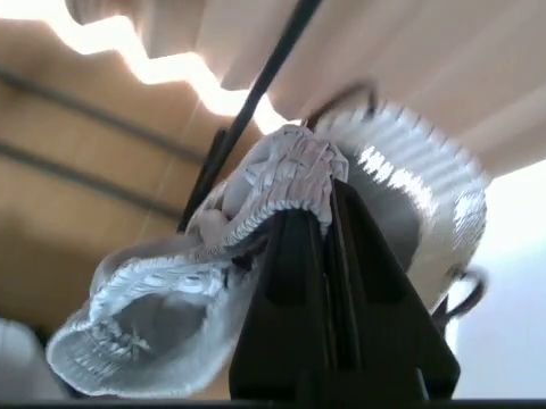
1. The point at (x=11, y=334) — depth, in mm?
521
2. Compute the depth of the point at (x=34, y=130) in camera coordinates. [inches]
29
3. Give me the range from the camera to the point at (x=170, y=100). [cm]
85
